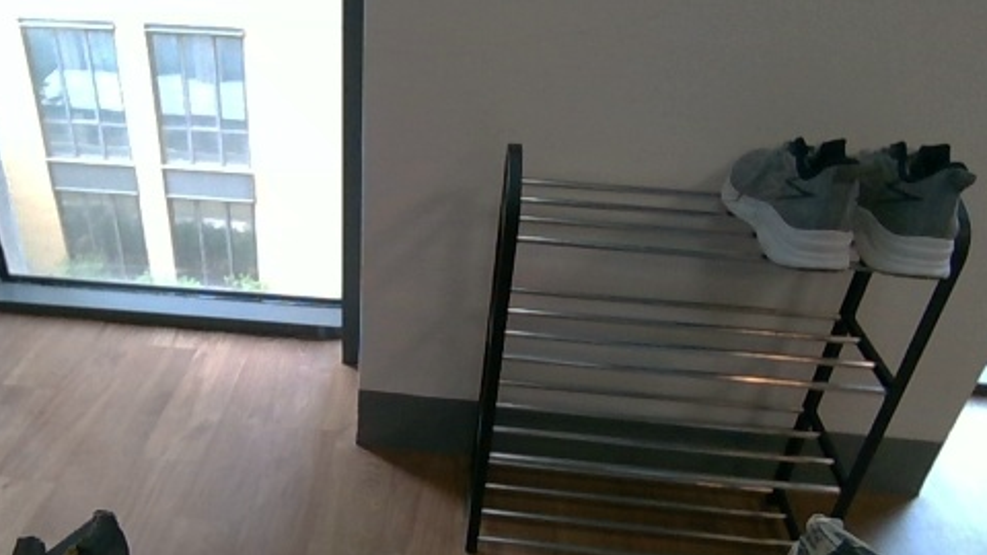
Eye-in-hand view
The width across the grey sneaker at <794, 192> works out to 13cm.
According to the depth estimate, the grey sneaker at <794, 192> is 79cm from the camera.
